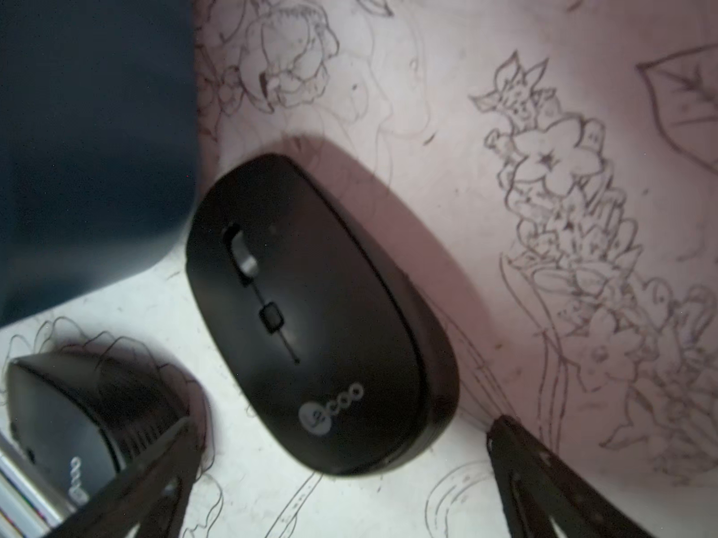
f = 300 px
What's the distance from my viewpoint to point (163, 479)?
3.0 inches.
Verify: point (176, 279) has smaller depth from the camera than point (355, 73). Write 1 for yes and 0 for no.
0
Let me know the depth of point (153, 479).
2.8 inches.
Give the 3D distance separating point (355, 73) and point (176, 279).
3.7 inches.
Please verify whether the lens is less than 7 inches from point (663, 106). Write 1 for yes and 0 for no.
1
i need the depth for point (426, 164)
3.5 inches.
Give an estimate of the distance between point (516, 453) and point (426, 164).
3.1 inches.
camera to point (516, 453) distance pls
3.3 inches.
